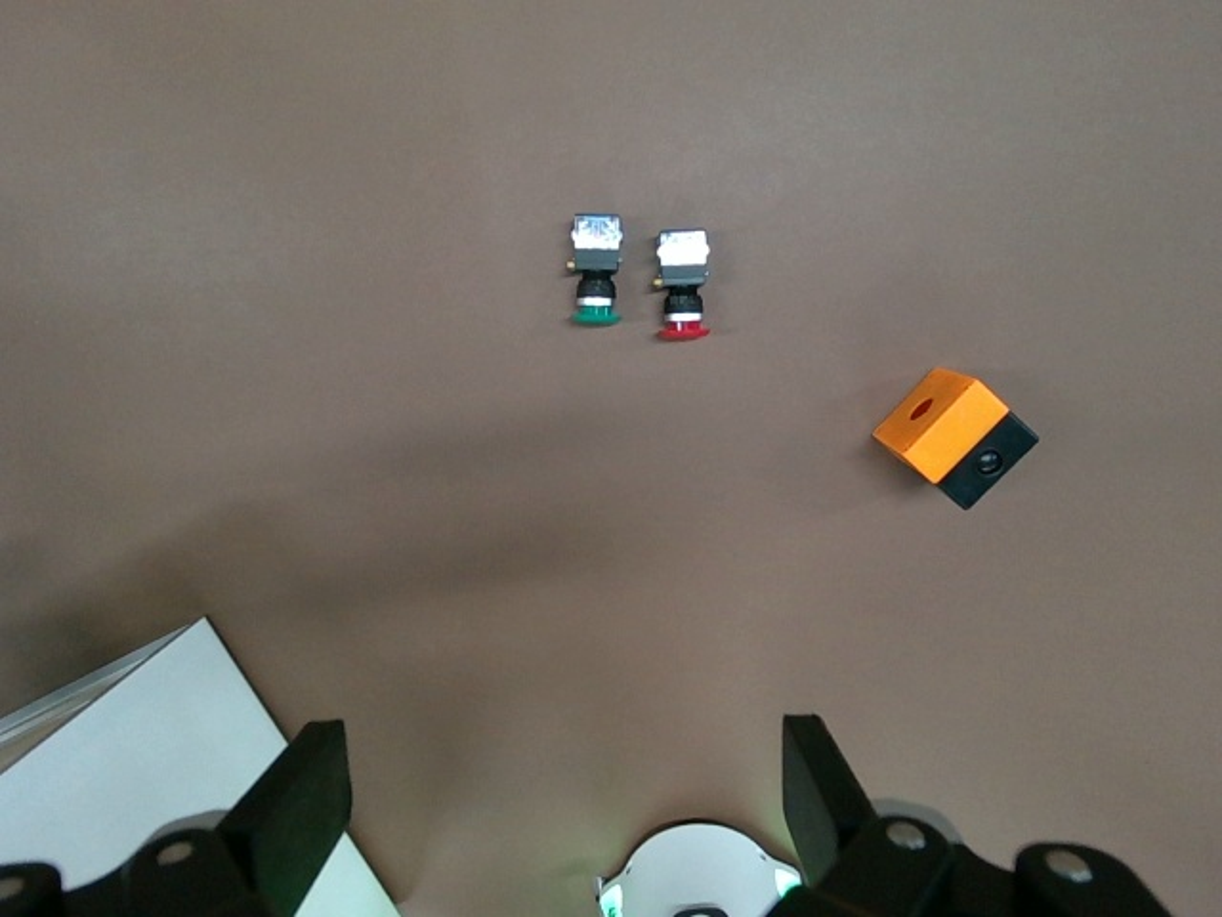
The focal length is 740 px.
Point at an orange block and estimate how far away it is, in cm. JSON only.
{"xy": [944, 419], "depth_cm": 51.0}
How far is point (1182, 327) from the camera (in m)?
0.562
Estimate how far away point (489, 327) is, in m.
0.577
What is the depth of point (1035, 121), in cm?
52.9
